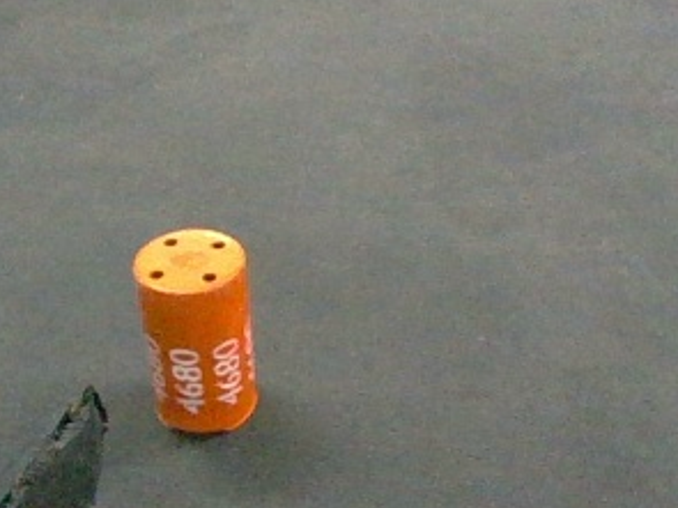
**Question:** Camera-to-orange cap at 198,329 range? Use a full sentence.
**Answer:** Relative to the camera, the orange cap at 198,329 sits at a depth of 368 mm.

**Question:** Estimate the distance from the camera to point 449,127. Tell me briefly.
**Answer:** The picture puts point 449,127 at a depth of 675 mm.

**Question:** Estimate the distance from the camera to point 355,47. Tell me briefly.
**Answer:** From the lens, point 355,47 is about 810 mm away.

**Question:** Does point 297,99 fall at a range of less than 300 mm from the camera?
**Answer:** Nope

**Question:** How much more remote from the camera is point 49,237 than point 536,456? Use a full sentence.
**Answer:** From the viewpoint, point 49,237 is farther than point 536,456 by approximately 144 mm.

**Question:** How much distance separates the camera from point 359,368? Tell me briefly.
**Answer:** The distance between the lens and point 359,368 is 441 mm.

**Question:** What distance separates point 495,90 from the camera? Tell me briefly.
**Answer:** From the lens, point 495,90 is about 733 mm away.

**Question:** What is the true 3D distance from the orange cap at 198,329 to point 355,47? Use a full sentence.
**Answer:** The orange cap at 198,329 and point 355,47 sit about 496 mm from each other.

